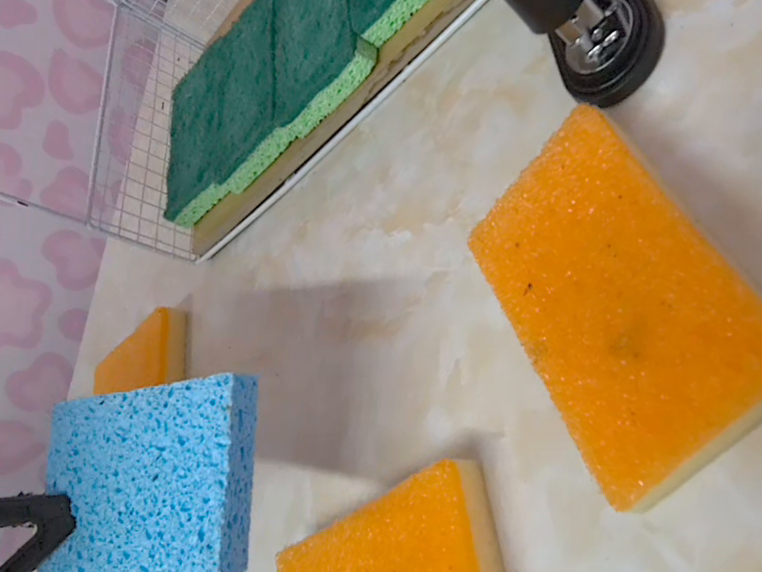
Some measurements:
depth of the orange sponge at <665, 354>
(1) 931 millimetres (2) 197 millimetres (3) 2020 millimetres (4) 429 millimetres
-> 2
Could a parallel gripper set to 30 millimetres close around the orange sponge at <665, 354>?
(1) No (2) Yes
-> 1
What's the overall length of the orange sponge at <665, 354>?
(1) 54 millimetres (2) 115 millimetres
-> 2
